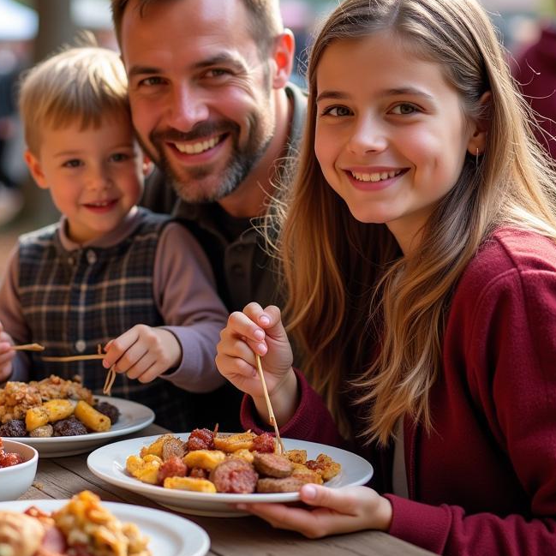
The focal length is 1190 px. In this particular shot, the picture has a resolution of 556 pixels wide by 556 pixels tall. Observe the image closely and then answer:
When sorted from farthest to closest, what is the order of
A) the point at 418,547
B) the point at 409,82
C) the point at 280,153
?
the point at 280,153 > the point at 409,82 > the point at 418,547

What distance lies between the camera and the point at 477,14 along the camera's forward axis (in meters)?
2.48

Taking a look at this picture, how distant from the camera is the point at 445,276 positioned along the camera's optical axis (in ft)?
7.39

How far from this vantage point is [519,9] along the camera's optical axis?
60.2 m

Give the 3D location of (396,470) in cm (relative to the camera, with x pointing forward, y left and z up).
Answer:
(250, -25, -40)

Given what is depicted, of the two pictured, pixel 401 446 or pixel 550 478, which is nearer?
pixel 550 478

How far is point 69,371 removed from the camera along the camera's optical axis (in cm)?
324

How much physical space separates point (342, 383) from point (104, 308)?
0.81 m

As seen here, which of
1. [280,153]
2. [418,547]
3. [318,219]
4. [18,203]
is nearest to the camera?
[418,547]

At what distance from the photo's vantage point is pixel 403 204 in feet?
7.66

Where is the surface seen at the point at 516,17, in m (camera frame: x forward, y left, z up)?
(58.74, -11.70, 12.81)

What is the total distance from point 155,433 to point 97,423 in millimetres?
185

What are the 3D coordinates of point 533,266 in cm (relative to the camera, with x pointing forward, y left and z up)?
(210, -45, 2)

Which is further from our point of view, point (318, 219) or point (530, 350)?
point (318, 219)

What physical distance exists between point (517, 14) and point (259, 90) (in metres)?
59.1

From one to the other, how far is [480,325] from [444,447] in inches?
10.6

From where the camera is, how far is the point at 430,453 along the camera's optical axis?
7.40ft

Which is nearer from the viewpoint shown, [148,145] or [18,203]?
[148,145]

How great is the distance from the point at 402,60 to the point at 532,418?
0.75m

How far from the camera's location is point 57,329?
3304mm

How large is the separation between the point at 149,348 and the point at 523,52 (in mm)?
5131

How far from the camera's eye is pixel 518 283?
2.08 meters

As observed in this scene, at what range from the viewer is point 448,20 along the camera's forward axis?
239 cm
